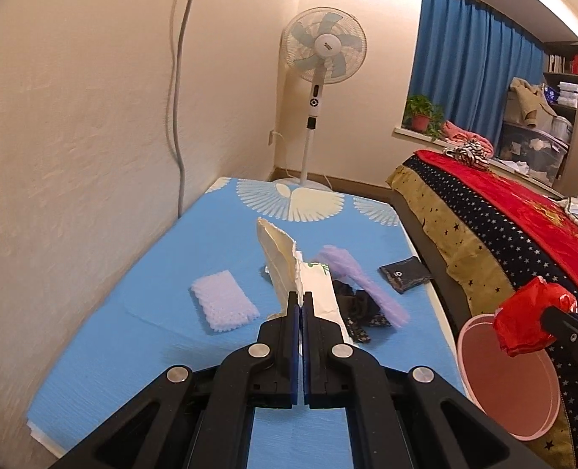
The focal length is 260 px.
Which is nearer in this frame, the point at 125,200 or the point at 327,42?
the point at 125,200

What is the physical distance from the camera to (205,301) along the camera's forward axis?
0.301 metres

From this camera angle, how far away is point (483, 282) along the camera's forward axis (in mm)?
494

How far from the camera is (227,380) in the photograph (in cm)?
6.4

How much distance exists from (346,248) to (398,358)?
241mm

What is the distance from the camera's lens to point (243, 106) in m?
0.759

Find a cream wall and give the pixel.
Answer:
(68, 170)

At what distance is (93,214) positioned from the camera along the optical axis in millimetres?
246

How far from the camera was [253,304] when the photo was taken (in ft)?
1.036

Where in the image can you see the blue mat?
(131, 339)

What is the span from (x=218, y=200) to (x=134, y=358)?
0.406m

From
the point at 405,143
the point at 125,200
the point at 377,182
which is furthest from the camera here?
the point at 377,182

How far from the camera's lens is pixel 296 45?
1.045 meters

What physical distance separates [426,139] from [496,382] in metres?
1.585

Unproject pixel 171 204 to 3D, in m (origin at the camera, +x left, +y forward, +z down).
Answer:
(0.220, 0.449, -0.056)

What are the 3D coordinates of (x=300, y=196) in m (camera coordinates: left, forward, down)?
(-0.027, 0.633, -0.093)

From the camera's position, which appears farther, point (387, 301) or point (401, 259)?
point (401, 259)

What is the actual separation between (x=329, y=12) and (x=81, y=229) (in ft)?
4.449

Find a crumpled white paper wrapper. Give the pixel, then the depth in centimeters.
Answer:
(288, 263), 14.6 centimeters

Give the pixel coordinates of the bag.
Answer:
(525, 317)

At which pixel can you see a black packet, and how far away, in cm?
(404, 273), 39.8 cm

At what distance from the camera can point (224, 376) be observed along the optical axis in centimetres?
6.6
